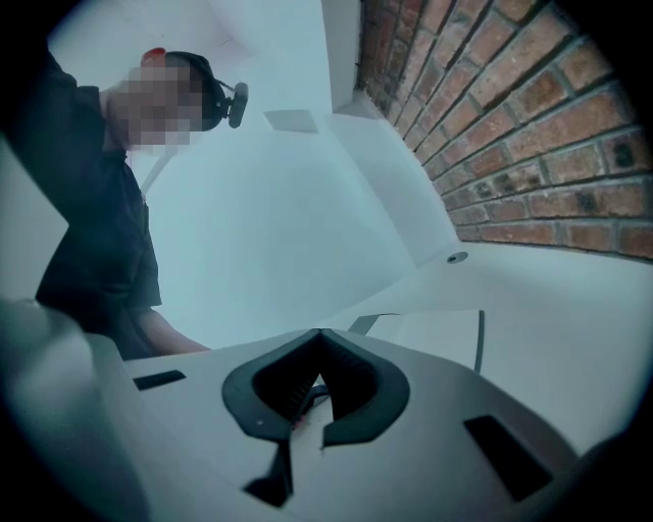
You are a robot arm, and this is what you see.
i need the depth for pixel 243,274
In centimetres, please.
74.6 centimetres
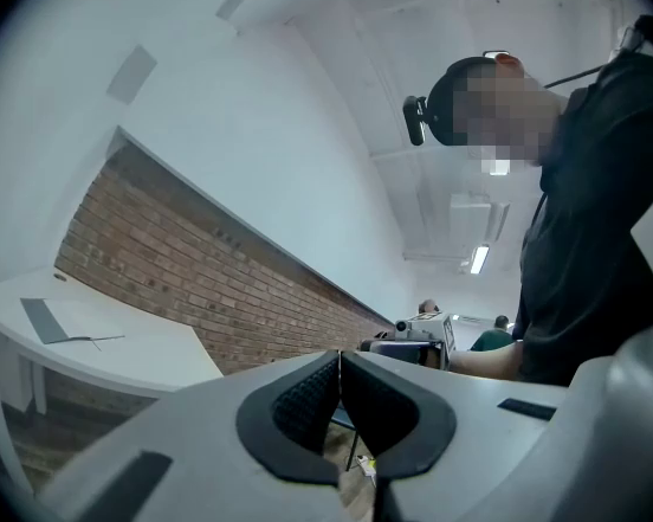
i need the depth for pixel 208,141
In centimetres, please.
74.8 centimetres
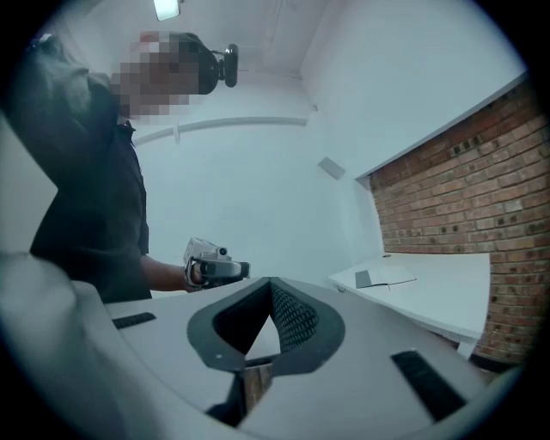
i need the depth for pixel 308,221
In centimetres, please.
101.4 centimetres
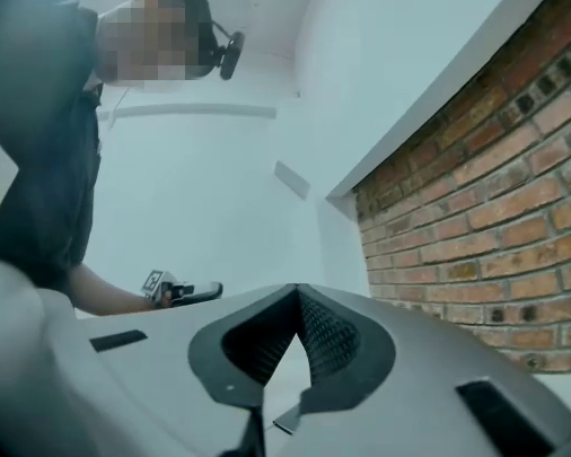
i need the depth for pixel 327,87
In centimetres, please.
66.2 centimetres
